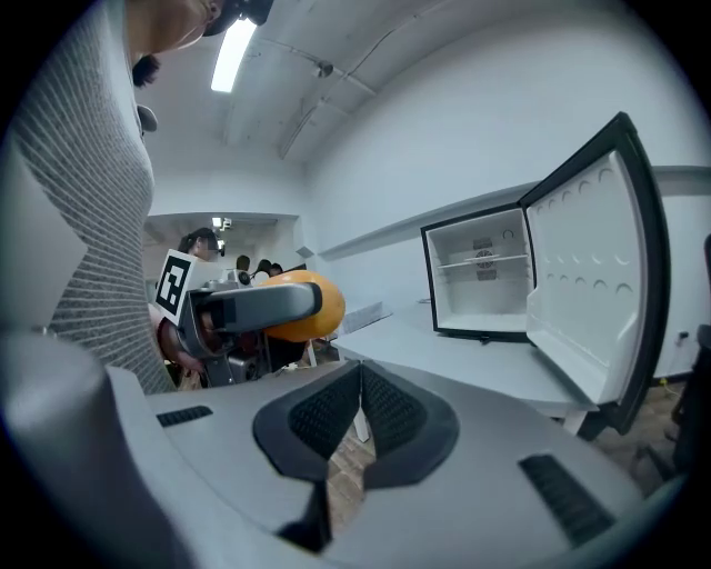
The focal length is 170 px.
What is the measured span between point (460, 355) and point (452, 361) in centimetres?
4.9

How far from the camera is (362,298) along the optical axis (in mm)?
1979

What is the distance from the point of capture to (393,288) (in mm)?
1641

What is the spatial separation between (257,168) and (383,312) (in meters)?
2.648

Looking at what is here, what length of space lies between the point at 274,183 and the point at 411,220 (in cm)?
209.8

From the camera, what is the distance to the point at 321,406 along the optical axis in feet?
0.236

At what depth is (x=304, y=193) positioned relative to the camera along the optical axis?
2.486 metres

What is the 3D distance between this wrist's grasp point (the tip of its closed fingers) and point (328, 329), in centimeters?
4.4

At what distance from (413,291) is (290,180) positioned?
246.0 cm

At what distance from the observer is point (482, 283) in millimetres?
693

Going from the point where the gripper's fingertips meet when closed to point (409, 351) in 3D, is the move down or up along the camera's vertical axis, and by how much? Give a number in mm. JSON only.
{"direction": "down", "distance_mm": 231}

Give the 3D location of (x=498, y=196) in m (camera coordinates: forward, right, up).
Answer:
(0.880, 0.937, 0.570)

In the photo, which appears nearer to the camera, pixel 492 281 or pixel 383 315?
pixel 492 281

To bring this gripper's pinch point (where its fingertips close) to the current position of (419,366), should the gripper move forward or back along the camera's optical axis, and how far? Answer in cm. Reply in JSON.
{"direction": "forward", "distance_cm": 41.0}

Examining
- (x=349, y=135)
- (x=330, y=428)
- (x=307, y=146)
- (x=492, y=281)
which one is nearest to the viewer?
(x=330, y=428)

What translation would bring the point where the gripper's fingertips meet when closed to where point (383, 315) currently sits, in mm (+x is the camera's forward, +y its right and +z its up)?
(1591, 256, -303)

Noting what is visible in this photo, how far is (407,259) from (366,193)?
0.823m

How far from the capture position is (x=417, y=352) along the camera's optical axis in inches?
23.76

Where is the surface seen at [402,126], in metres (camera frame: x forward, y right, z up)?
(1.203, 0.396, 1.416)

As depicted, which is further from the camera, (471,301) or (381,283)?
(381,283)

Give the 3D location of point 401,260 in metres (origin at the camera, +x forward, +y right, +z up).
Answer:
(1.545, 0.394, 0.185)

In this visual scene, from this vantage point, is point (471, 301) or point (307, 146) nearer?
point (471, 301)

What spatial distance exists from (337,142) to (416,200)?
152.1cm

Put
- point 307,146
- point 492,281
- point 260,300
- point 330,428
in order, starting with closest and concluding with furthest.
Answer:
point 330,428, point 260,300, point 492,281, point 307,146

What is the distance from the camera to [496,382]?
33.3cm

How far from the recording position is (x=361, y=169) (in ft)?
5.405

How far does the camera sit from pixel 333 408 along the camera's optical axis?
0.080 meters
